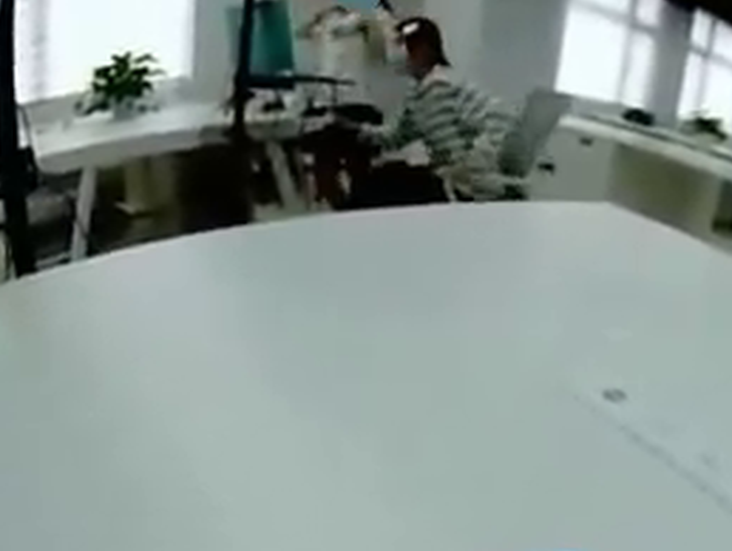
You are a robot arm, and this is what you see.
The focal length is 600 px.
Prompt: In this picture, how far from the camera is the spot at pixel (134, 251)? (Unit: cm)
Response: 64.4 cm.

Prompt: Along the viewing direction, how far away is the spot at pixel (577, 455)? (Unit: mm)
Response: 317 mm.

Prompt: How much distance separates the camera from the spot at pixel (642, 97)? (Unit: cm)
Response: 504.6 cm.

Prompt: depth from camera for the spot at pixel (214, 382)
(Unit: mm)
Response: 380 mm.

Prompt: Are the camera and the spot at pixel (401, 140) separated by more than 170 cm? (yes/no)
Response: Yes.

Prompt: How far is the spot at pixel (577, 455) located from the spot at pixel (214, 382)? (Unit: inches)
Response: 9.1 in.

